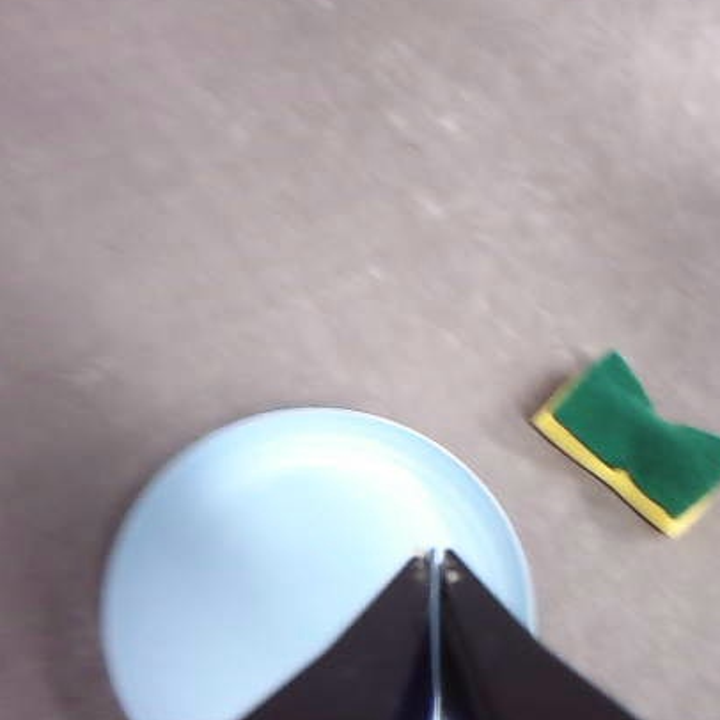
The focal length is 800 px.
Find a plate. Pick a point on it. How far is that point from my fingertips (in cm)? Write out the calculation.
Where the fingertips would meet: pixel (435, 577), depth: about 13.3 cm
Plate: pixel (266, 536), depth: about 41.4 cm
Ahead = object depth - fingertip depth = 41.4 - 13.3 = 28.1 cm
Right of the fingertips: about -8.7 cm
Down from the fingertips: about 3.6 cm
Total distance = sqrt(ahead^2 + right^2 + down^2) = sqrt(28.1^2 + (-8.7)^2 + 3.6^2) = 29.6 cm
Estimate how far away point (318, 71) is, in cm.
61.1
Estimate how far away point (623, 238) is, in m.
0.592
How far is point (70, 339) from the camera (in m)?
0.454
